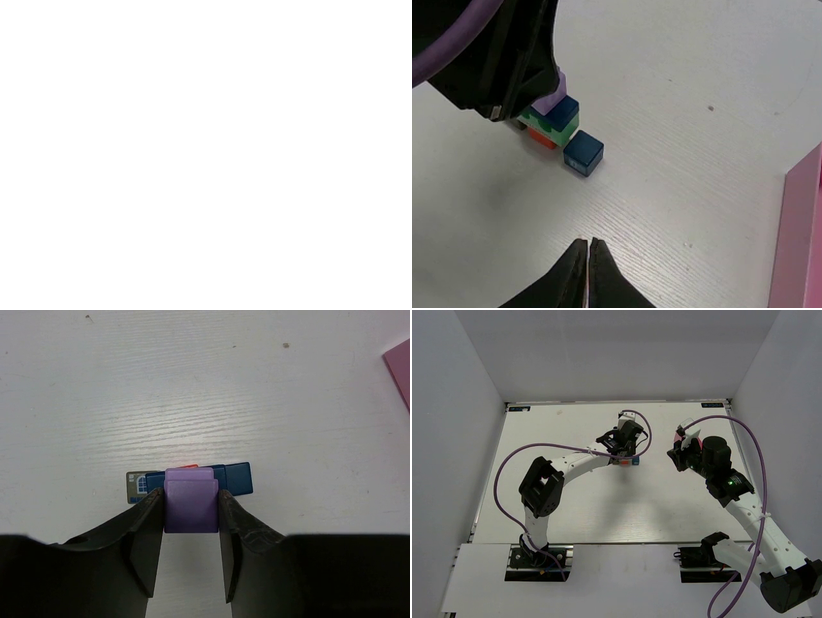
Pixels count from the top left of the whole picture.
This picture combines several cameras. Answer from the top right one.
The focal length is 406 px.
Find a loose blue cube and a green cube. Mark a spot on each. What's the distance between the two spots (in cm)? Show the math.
Loose blue cube: at (584, 151), depth ≈ 39.3 cm
Green cube: at (547, 124), depth ≈ 36.6 cm
Difference across the image ≈ 3.8 cm
Depth difference = 39.3 - 36.6 = 2.7 cm
Distance = √(difference across the image² + depth difference²) = √(3.8² + 2.7²) = 4.7 cm
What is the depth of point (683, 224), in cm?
40.3
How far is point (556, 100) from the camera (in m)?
0.350
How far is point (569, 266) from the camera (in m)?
0.113
